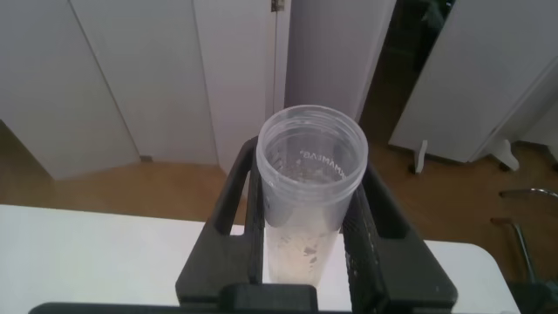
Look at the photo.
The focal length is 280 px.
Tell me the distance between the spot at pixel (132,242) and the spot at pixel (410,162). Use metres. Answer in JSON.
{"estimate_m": 1.40}
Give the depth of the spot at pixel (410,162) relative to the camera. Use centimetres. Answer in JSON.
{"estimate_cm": 146}
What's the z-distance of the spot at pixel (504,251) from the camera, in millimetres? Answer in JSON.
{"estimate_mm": 1163}
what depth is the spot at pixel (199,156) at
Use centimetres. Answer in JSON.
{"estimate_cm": 139}
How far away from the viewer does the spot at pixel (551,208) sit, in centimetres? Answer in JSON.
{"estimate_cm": 130}
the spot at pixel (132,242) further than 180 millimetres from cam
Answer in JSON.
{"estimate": true}
